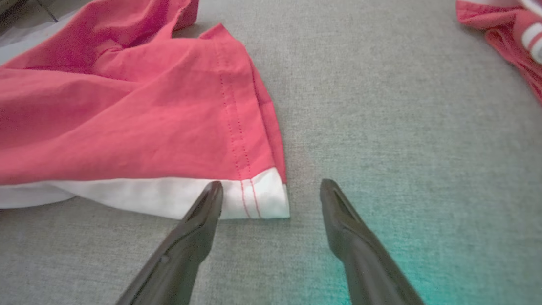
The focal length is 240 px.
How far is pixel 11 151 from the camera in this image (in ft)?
0.399

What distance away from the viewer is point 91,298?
104mm

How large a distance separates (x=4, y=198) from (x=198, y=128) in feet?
0.383

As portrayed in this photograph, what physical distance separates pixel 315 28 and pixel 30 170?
0.201 metres

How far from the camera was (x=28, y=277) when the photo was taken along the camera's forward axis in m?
0.116

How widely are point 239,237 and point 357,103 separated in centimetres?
9.7

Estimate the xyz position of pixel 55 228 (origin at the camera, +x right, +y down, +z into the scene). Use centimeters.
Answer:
(-12.2, 4.3, 12.8)

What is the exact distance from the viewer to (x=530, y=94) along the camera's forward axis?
12.5cm

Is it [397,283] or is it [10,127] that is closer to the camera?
[397,283]

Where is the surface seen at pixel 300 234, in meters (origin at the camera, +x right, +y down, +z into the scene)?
(0.013, 0.036, 0.104)

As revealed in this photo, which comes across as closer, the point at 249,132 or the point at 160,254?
the point at 160,254

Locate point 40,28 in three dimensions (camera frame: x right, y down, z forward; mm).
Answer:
(-1548, -838, 1579)

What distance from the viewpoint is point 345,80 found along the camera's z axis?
151 millimetres

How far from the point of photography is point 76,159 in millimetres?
113

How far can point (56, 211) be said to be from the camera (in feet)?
0.440

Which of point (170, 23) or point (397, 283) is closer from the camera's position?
point (397, 283)

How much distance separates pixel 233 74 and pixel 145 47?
0.250 ft

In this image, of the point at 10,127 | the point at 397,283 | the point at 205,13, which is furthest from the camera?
the point at 205,13

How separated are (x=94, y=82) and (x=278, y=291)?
0.150 meters

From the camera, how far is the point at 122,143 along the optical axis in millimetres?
115

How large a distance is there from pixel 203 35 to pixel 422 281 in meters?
0.183

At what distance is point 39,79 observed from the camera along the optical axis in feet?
0.440

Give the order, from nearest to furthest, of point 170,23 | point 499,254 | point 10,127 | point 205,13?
point 499,254 < point 10,127 < point 170,23 < point 205,13
